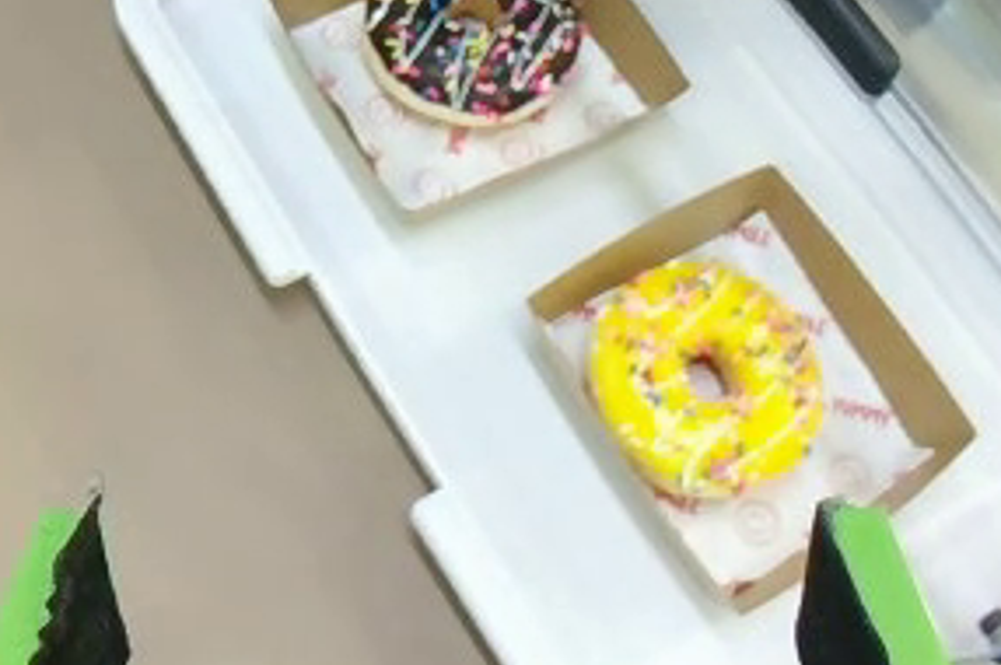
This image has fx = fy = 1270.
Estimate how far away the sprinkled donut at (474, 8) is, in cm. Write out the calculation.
Physical size ≈ 9.1 cm
Edges: (365, 26), (582, 26)
Size in pixels = 582 − 365 = 217 px
Depth = focal length × physical size ÷ size in pixels = 1270 × 9.1 ÷ 217 = 53.3 cm
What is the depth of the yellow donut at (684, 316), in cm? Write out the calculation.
Physical size ≈ 8.9 cm
Edges: (655, 271), (760, 481)
Size in pixels = √((760 − 655)² + (481 − 271)²) = 235 px
Depth = focal length × physical size ÷ size in pixels = 1270 × 8.9 ÷ 235 = 48.1 cm
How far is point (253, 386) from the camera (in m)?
0.475
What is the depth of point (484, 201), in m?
0.520
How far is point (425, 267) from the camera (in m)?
0.500
